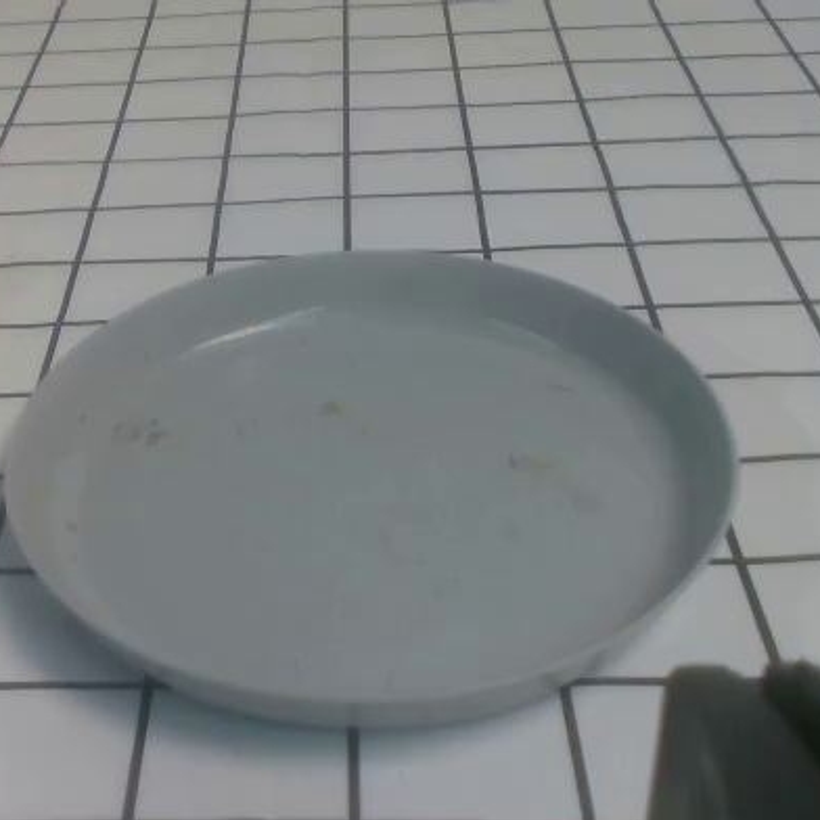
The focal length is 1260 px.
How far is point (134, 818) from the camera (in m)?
0.27
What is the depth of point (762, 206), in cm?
44.9
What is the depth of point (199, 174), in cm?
49.4
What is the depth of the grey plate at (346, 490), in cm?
31.7
